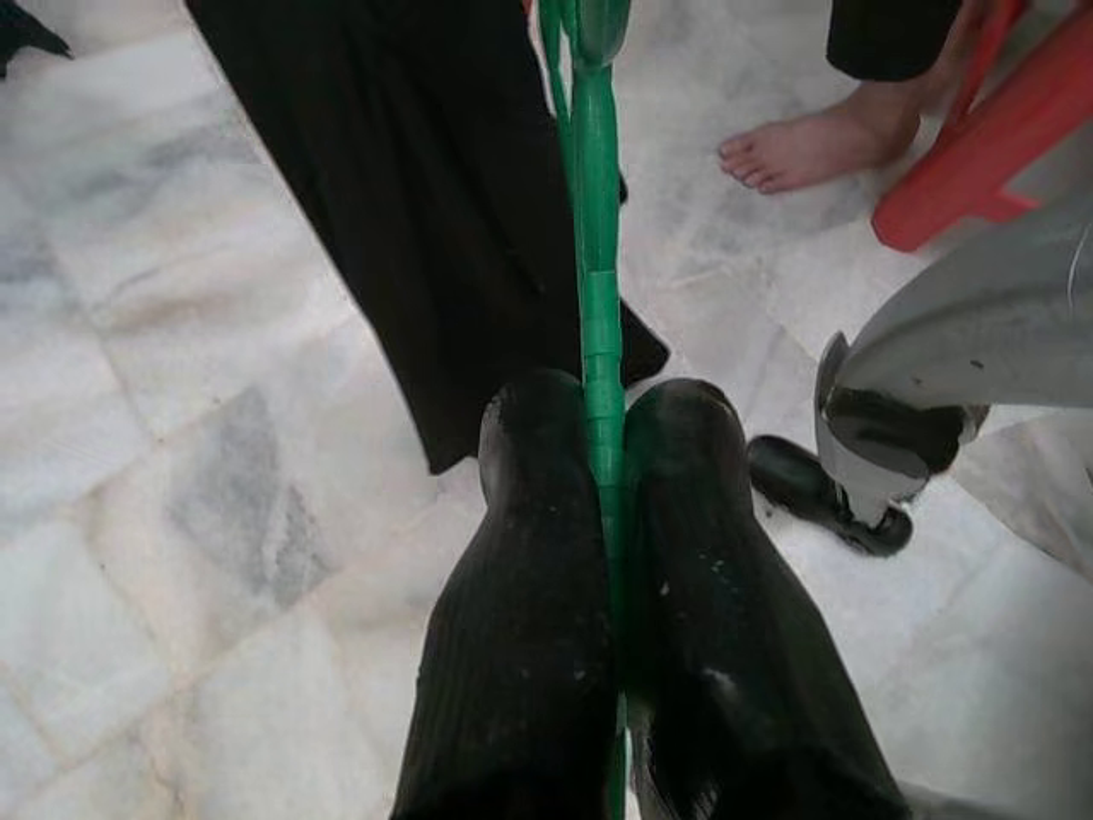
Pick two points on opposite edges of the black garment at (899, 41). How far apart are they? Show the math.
Physical size ≈ 10.1 cm
Edge pixels: (829, 41), (943, 41)
Apparent size = 943 - 829 = 114 px
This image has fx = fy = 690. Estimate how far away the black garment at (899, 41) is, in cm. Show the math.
Depth = focal length · physical size / apparent size = 690 · 10.1 / 114 = 61.1 cm
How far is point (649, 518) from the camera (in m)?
0.072
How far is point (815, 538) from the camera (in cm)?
73.0
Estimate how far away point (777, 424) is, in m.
0.769
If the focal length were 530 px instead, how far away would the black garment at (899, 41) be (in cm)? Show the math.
Depth = focal length · physical size / apparent size = 530 · 10.1 / 114 = 47.0 cm
